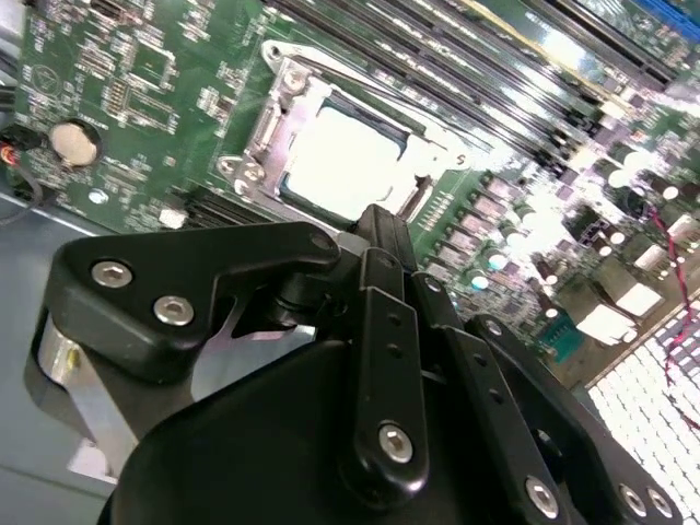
the camera and the spot at pixel (404,375) less than 0.13 m apart?
(A) Yes
(B) No
Answer: (A) Yes
Is it the case that the spot at pixel (333,342) is closer to the camera than the spot at pixel (19,328)?
(A) Yes
(B) No
Answer: (A) Yes
Depth of the bare metal collar located at (67,361) from the viewer?
(A) 0.074 m
(B) 0.042 m
Answer: (A) 0.074 m
So how far away from us is the spot at pixel (265,136) in this picture?
(A) 0.071 m
(B) 0.043 m
(C) 0.117 m
(D) 0.193 m
Answer: (D) 0.193 m
Report the point-to-point distance between the spot at pixel (404,375) and the bare metal collar located at (67,361).
(A) 0.059 m
(B) 0.030 m
Answer: (A) 0.059 m
The spot at pixel (329,111) closer than the spot at pixel (96,306)?
(A) No
(B) Yes
Answer: (A) No
